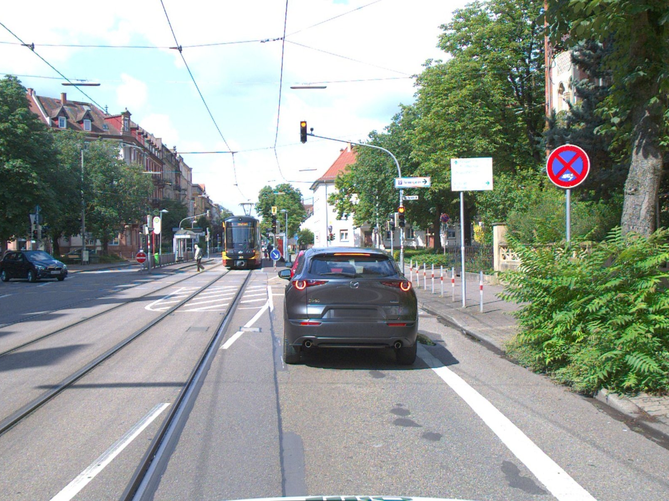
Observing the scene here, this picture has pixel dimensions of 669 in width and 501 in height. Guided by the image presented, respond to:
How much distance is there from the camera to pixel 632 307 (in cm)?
756

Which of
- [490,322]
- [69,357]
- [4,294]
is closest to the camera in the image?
[69,357]

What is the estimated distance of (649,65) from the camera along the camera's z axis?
26.0 ft

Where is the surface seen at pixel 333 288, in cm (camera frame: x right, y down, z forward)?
(-1, 46, 845)

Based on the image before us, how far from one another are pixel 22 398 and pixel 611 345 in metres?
6.32

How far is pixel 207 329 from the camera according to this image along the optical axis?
41.5ft

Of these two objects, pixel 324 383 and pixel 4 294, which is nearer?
pixel 324 383

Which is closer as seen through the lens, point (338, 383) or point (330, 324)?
point (338, 383)

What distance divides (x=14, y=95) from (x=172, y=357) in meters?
44.5

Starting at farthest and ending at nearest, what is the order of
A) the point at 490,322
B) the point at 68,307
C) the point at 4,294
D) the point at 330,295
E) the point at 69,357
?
the point at 4,294
the point at 68,307
the point at 490,322
the point at 69,357
the point at 330,295

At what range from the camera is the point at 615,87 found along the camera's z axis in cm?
872

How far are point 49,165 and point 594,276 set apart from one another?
4752 cm

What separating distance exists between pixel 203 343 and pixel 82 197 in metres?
50.8

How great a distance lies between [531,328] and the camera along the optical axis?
9612mm

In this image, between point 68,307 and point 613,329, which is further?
point 68,307

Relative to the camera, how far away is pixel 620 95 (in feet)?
28.7

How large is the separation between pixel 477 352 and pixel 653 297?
3.45 m

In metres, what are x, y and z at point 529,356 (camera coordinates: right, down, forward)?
(2.72, 1.40, 9.43)

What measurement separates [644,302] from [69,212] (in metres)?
57.8

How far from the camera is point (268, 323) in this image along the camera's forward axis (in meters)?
14.3

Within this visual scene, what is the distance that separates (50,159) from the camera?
49473mm

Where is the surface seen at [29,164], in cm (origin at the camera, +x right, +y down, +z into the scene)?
(-2148, -579, 4709)

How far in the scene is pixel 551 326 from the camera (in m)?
8.50
